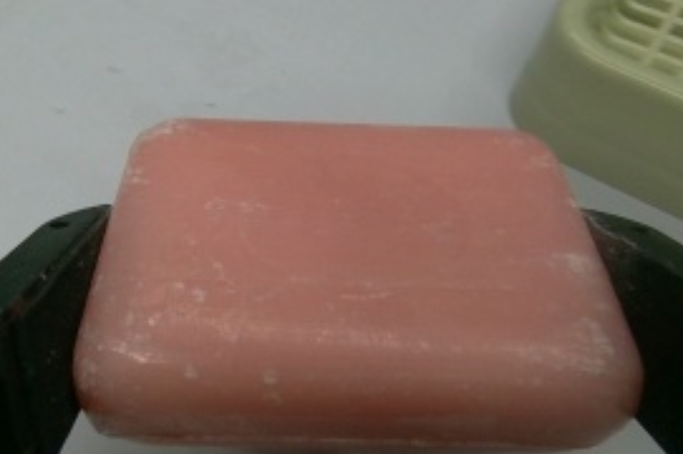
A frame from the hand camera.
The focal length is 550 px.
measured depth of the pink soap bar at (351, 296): 7.1 cm.
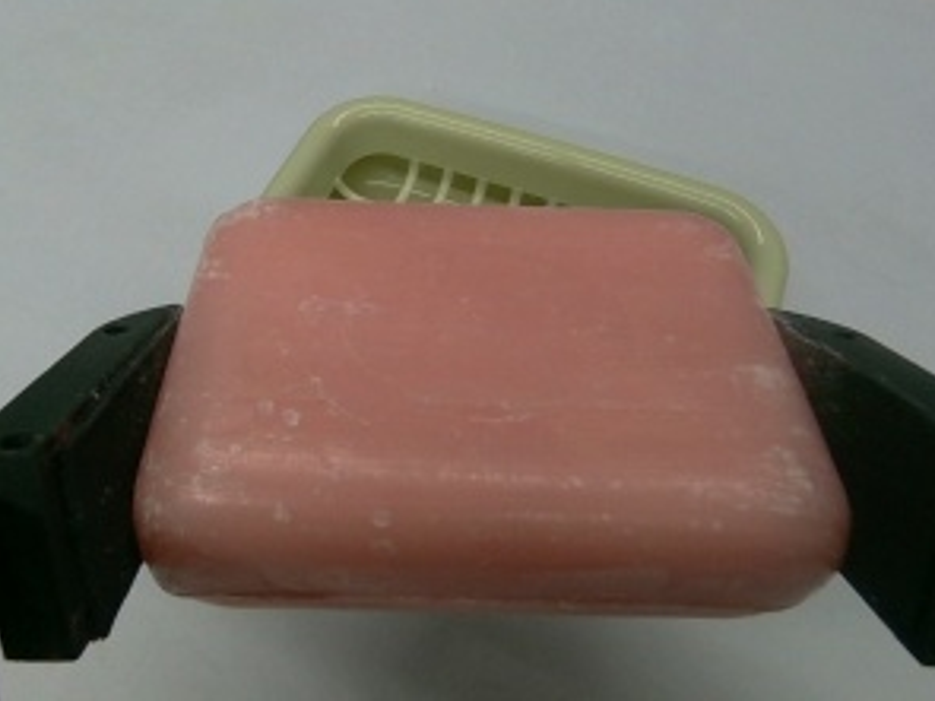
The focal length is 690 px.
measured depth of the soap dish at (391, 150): 18.8 cm.
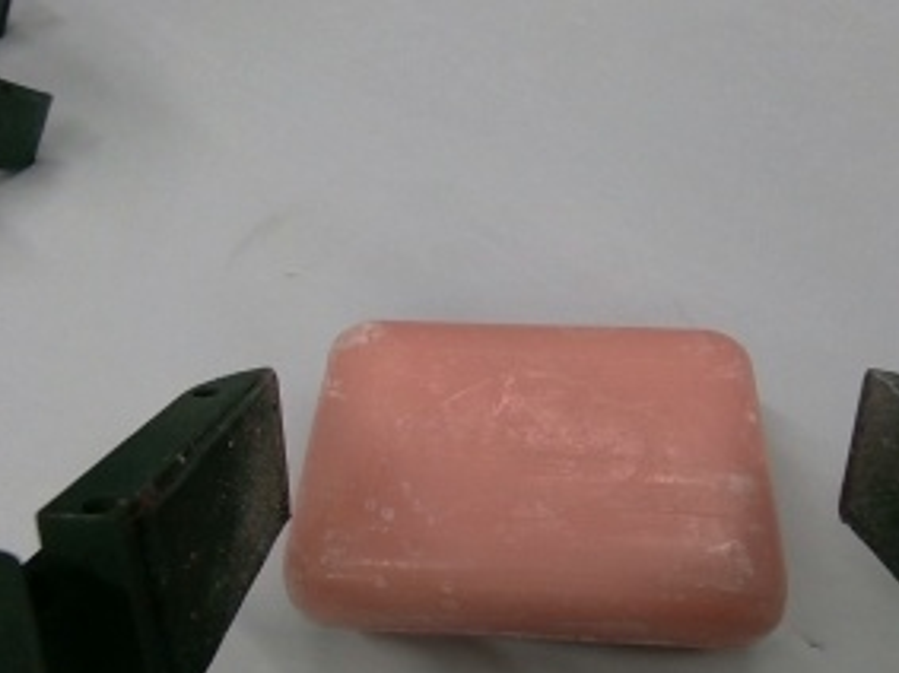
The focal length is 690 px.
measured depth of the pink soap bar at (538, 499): 10.6 cm.
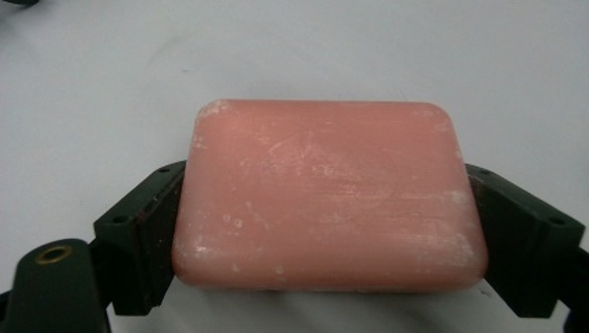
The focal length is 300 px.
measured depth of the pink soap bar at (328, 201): 6.9 cm.
